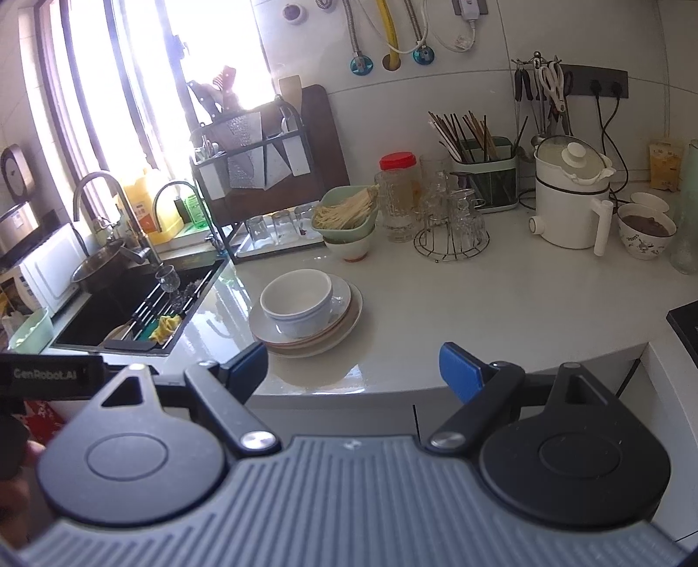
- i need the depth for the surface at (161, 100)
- Estimated at 86.9 centimetres.
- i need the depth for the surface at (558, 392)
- Estimated at 6.6 centimetres.
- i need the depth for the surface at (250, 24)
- Estimated at 64.6 centimetres.
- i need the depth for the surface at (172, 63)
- Estimated at 75.0 centimetres.
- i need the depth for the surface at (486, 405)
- Estimated at 6.7 centimetres.
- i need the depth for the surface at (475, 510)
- Estimated at 3.6 centimetres.
